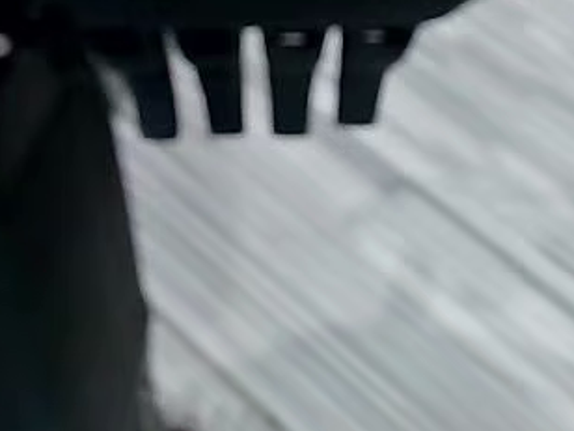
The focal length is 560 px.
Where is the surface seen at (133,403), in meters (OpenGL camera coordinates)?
(-0.029, -0.034, -0.109)

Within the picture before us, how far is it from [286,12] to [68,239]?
0.04 metres

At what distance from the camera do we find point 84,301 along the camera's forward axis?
8.9 cm

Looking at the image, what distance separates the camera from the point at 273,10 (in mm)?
68

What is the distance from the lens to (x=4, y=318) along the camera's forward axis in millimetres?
80

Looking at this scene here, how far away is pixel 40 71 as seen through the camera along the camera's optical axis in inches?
2.78

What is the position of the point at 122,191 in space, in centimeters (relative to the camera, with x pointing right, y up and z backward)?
(-2.8, 0.4, -9.4)

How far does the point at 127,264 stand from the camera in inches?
3.86

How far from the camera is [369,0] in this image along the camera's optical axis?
0.221 ft

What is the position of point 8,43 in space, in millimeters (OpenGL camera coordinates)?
(-34, 21, -67)

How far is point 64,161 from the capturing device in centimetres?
7.8

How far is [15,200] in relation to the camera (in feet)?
0.24

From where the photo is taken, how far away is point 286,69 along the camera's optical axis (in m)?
0.11
